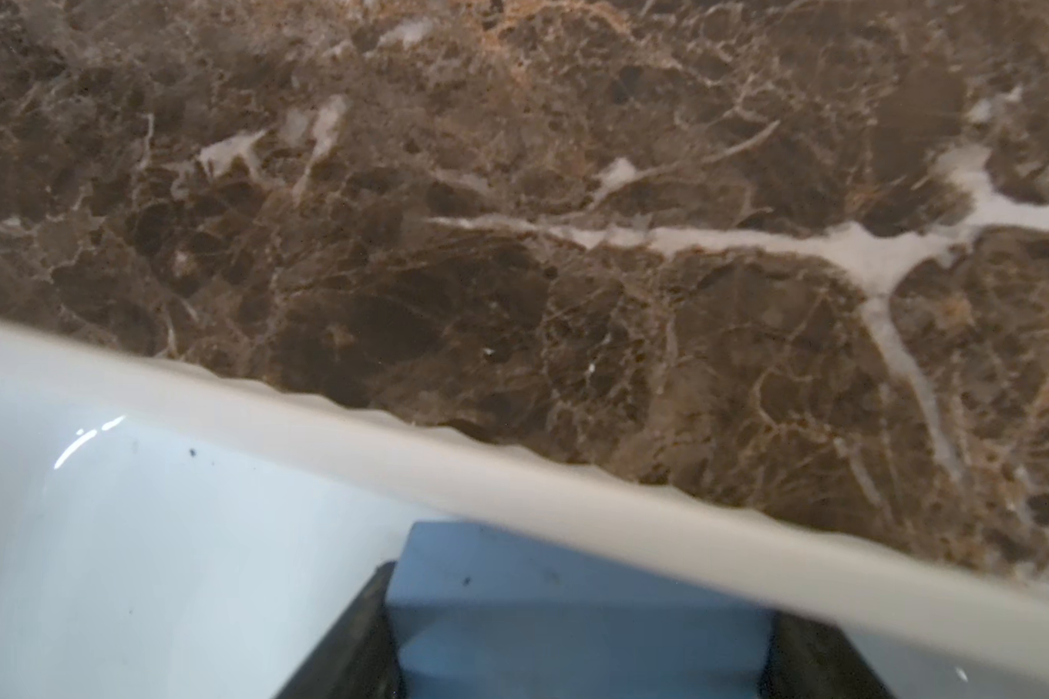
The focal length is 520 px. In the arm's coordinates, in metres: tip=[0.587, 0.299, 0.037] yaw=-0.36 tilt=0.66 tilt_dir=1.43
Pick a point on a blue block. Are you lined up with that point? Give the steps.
Blue block: at (577, 601)
Spot straight below the gripper: (584, 587)
Offset right in the picture: about 0.002 m
Offset up in the picture: about 0.005 m, after correcting for the viewing angle (in raw pixels, the point is below the landing spot)
Picture right, in the arm's axes = (cos(yaw), sin(yaw)) = (cos(-0.36), sin(-0.36)) = (0.936, -0.352)
Picture up, in the arm's axes = (-sin(yaw), cos(yaw)) = (0.352, 0.936)
Move = offset right * picture right + offset up * picture up = 0.002 * (0.936, -0.352) + 0.005 * (0.352, 0.936) = (0.004, 0.004) m
Goal = tip + move = (0.587, 0.299) + (0.004, 0.004) = (0.591, 0.303) m
Length of the move = sqrt(0.004^2 + 0.004^2) = 0.006 m
Lined up (within 0.02 m)? 0.006 < 0.02, so yes
